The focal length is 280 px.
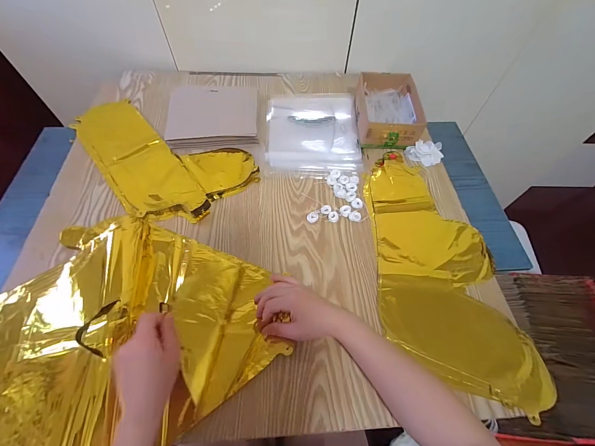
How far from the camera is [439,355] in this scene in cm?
41.8

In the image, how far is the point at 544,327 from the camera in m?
0.72

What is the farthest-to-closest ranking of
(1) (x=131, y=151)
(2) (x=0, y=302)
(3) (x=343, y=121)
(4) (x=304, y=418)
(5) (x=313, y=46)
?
(5) (x=313, y=46) → (3) (x=343, y=121) → (1) (x=131, y=151) → (2) (x=0, y=302) → (4) (x=304, y=418)

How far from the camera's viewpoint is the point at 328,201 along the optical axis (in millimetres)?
551

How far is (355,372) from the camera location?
39.8 cm

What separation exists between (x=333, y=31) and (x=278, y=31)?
0.462 ft

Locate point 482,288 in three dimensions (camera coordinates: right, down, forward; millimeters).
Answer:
(318, 113, 478)

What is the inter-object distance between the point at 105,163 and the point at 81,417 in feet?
1.50

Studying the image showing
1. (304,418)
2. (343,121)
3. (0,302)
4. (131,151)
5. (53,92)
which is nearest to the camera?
(304,418)

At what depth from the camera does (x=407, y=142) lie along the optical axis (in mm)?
613

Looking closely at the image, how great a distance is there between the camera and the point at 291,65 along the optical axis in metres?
0.77

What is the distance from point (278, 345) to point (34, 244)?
456 mm

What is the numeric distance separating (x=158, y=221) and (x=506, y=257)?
690 millimetres

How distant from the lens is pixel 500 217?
0.58 metres

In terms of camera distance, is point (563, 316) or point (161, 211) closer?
point (161, 211)

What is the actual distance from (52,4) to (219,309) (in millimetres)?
972

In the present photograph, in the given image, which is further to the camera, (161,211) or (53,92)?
(53,92)

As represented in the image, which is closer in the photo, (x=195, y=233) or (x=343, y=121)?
(x=195, y=233)

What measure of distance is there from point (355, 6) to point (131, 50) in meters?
0.69

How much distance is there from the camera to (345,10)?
2.223 feet

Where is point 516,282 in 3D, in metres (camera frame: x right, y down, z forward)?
(0.595, 0.163, 0.754)

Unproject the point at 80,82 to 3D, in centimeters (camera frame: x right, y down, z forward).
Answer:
(-69.8, -45.1, 89.4)

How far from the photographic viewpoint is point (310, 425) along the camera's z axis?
362 mm
